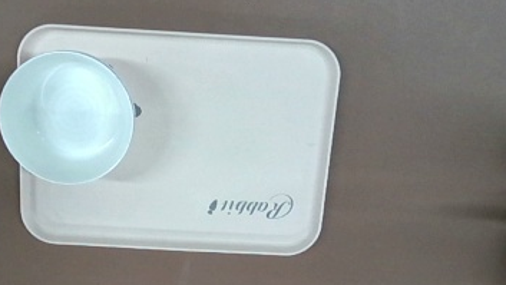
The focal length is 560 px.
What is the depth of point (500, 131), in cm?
55.3
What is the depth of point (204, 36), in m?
0.524
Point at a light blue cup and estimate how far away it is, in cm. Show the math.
Position in the image: (66, 118)
Edges: (66, 50), (66, 184)
Apparent span = 184 - 50 = 134 px
Physical span ≈ 11.9 cm
Distance from the camera = focal length · physical span / apparent span = 560 · 11.9 / 134 = 49.7 cm
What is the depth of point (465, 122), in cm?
55.0
